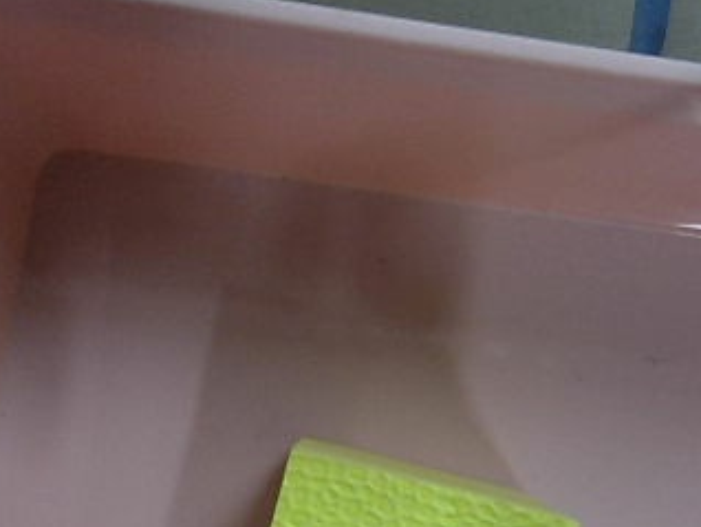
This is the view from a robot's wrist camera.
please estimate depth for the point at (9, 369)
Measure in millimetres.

274 mm.

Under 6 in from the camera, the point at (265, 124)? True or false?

False.

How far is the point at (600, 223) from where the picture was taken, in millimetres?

279 mm.

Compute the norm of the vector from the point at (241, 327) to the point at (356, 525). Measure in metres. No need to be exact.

0.08 m.

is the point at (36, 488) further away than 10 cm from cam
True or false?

True.

